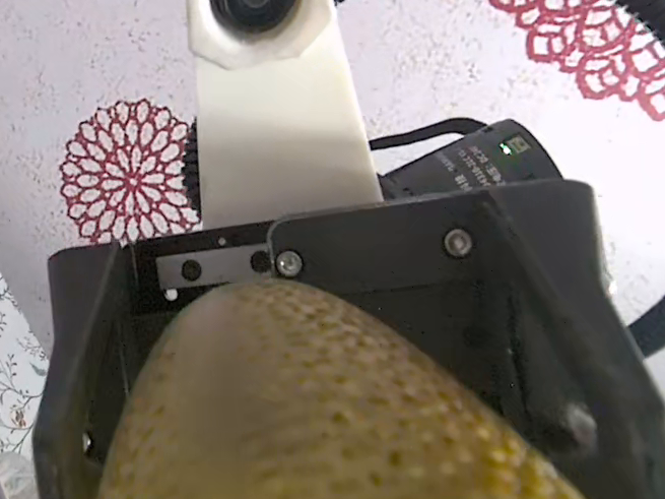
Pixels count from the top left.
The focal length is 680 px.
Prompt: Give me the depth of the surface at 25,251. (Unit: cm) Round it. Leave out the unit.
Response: 74

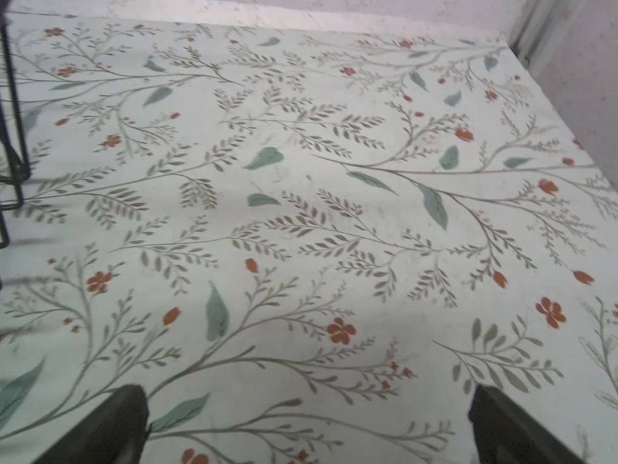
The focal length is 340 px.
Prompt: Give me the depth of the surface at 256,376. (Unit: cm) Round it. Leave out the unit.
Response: 17

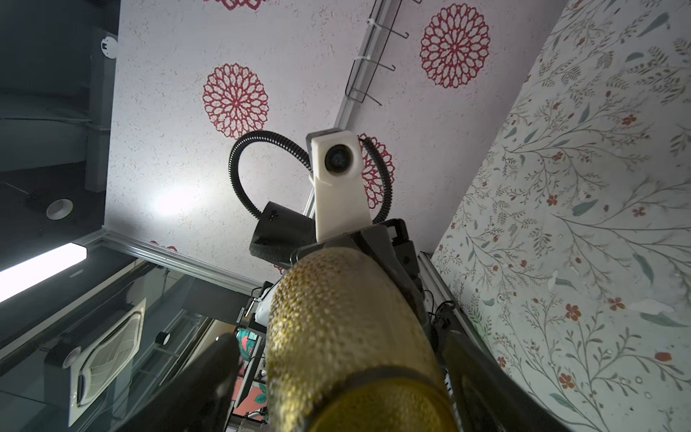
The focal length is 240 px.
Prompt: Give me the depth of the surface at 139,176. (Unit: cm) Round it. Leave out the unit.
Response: 67

